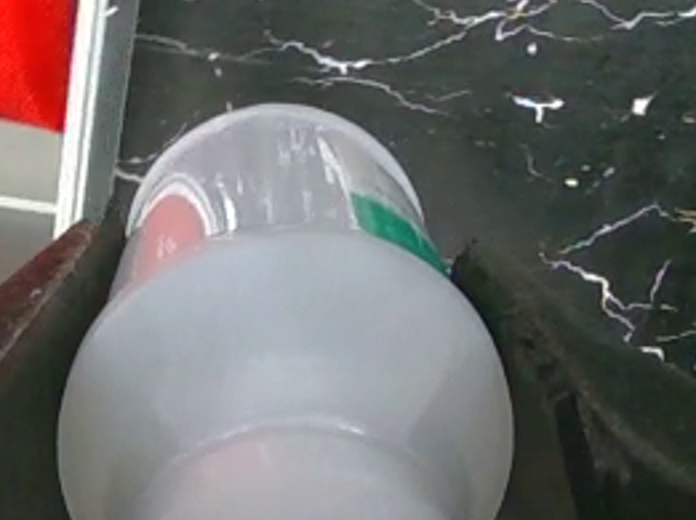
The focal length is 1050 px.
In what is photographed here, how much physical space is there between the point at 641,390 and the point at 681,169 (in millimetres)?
283

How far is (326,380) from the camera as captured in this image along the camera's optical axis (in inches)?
3.63

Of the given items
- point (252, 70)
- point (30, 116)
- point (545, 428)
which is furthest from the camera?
point (252, 70)

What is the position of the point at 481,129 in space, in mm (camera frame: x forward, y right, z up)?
(345, 44, 43)

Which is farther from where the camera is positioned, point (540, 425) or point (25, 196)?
point (25, 196)

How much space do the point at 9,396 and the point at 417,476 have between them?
0.126ft

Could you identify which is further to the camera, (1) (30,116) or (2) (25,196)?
(2) (25,196)

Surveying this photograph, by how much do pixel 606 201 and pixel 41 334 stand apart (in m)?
0.28

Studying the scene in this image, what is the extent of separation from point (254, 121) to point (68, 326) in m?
0.05

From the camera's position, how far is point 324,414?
0.294 ft

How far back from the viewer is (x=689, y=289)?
383mm

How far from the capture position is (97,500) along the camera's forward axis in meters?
0.10

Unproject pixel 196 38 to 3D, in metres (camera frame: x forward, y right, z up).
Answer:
(0.320, -0.048, 0.069)

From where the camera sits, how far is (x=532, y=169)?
35.3 centimetres

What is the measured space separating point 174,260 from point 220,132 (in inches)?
2.03

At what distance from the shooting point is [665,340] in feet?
1.29

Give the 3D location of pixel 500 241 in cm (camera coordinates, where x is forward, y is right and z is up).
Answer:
(36.6, 5.2, 0.7)

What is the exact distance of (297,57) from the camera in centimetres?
32.6

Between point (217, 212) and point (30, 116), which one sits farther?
point (30, 116)

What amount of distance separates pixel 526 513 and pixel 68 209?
0.13 meters

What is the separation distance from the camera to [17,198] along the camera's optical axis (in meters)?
0.34

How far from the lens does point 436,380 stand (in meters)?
0.10

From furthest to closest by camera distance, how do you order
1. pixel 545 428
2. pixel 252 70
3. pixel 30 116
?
pixel 252 70
pixel 30 116
pixel 545 428
